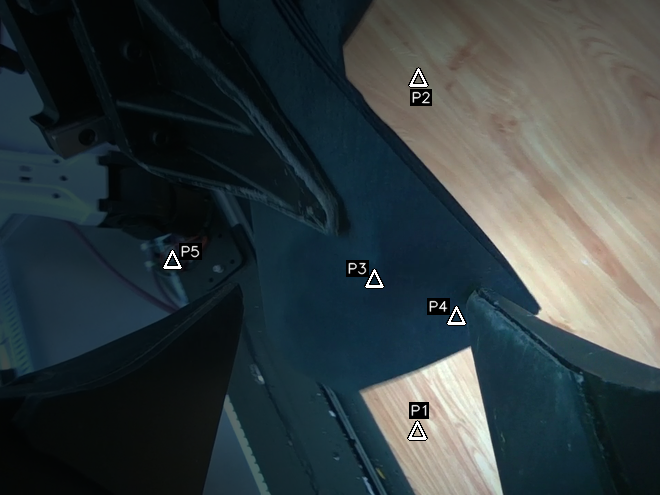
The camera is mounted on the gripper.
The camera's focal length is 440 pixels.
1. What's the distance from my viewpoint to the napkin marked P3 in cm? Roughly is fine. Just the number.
14
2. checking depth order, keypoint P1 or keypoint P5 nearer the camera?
keypoint P1
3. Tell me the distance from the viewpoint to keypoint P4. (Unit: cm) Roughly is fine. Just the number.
15
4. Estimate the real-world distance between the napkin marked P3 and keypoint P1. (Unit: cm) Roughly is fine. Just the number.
34
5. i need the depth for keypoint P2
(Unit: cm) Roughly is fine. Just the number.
47
